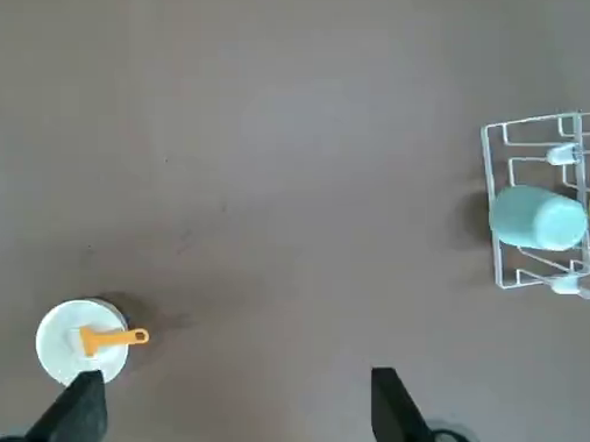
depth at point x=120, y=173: 59.3 centimeters
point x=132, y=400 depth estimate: 63.3 centimeters
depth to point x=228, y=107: 59.4 centimeters
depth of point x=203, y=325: 62.9 centimeters
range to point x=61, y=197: 58.9 centimeters
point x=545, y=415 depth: 69.0 centimeters
